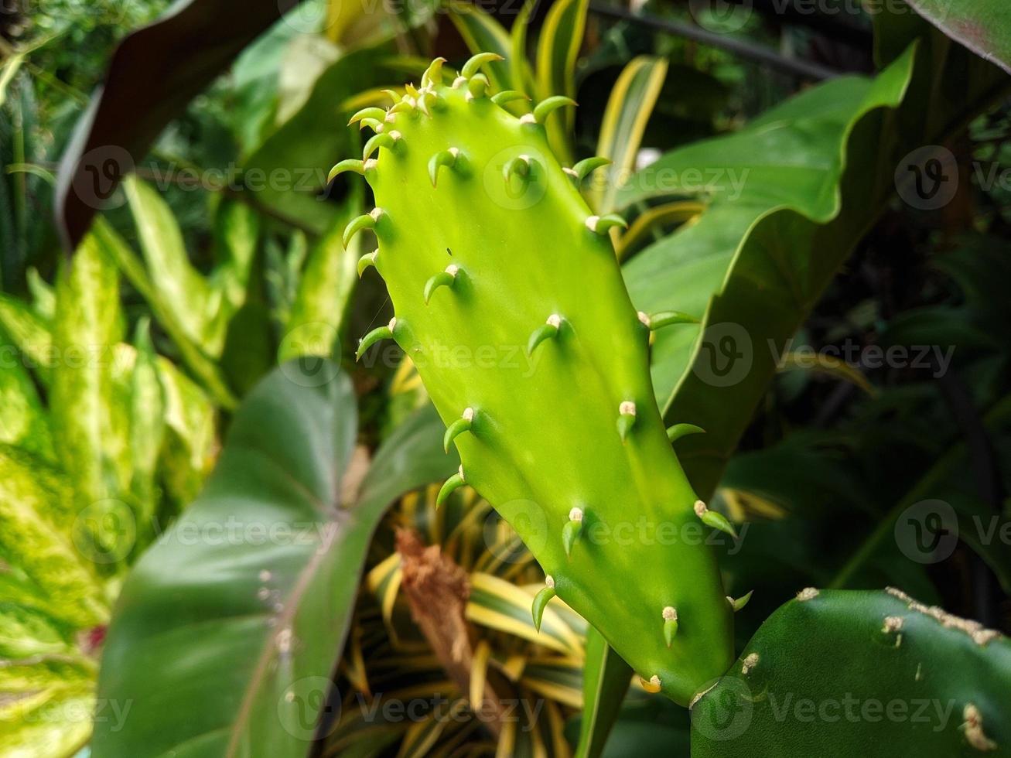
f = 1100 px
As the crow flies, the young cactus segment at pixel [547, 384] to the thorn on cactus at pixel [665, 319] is 3 cm.
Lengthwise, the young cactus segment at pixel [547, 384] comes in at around 12 cm.
